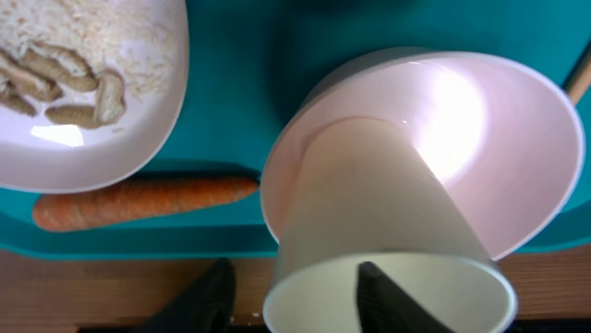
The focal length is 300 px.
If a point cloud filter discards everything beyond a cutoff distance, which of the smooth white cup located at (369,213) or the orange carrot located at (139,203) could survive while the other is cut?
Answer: the smooth white cup
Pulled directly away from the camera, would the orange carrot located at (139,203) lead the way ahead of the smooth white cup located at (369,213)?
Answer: yes
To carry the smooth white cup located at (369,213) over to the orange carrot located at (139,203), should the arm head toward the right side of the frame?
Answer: no
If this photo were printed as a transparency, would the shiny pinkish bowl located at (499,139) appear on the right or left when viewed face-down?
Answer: left
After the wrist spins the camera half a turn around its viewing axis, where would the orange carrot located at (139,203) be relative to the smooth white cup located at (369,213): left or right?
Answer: right
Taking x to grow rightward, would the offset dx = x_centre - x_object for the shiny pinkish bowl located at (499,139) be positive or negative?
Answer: negative
